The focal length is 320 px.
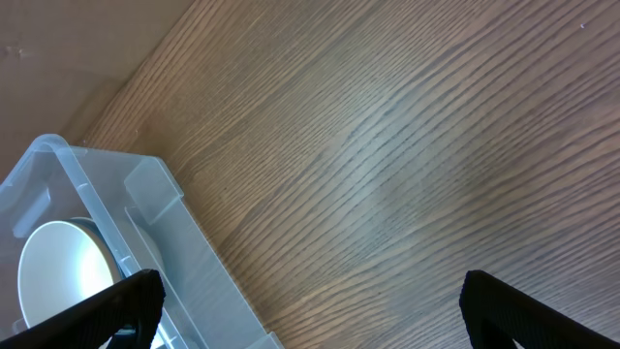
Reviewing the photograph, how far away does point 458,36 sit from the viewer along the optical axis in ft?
0.955

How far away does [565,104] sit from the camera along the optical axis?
266mm

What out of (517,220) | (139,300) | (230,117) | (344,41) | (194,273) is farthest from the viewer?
(194,273)

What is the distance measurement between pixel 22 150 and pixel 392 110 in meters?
0.496

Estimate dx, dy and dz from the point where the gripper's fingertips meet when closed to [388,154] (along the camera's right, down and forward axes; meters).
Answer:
(0.083, -0.054, 0.224)

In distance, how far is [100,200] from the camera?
0.285 meters

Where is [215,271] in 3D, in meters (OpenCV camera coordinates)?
(-0.116, 0.125, 0.397)

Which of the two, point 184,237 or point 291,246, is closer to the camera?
point 291,246

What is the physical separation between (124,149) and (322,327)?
357 millimetres

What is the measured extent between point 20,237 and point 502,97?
21.41 inches

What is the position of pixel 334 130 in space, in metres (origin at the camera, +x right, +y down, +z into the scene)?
(0.029, -0.046, 0.337)

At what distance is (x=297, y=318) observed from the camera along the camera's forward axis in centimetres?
36.4

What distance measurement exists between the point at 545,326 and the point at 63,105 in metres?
0.520

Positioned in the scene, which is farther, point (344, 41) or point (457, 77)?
point (344, 41)

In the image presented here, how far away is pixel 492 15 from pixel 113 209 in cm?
39.2

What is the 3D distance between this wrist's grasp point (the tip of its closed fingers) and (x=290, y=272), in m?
0.282

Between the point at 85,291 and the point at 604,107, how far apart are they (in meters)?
0.593

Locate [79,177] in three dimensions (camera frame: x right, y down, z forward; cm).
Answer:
(-21.1, 0.4, 28.8)

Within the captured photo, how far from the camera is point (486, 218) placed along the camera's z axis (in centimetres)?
29.1

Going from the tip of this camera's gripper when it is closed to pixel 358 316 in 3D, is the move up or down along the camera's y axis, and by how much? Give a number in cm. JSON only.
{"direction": "down", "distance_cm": 12.0}

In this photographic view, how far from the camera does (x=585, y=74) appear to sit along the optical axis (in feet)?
0.853

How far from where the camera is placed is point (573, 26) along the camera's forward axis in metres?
0.261

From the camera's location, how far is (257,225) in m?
0.376

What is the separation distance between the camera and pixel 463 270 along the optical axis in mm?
301

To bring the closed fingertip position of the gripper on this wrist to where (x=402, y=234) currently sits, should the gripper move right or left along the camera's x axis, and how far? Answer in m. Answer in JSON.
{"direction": "right", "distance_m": 0.097}

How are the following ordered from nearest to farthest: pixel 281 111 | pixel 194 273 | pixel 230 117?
pixel 281 111
pixel 230 117
pixel 194 273
